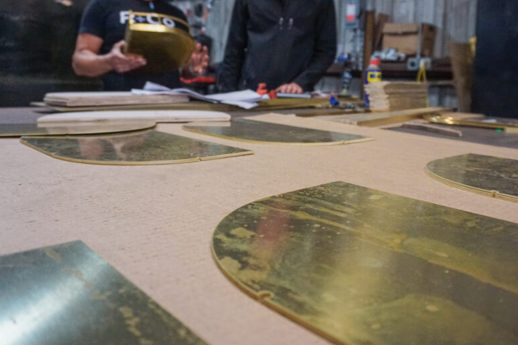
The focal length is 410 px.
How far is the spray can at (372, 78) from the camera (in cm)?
172.5
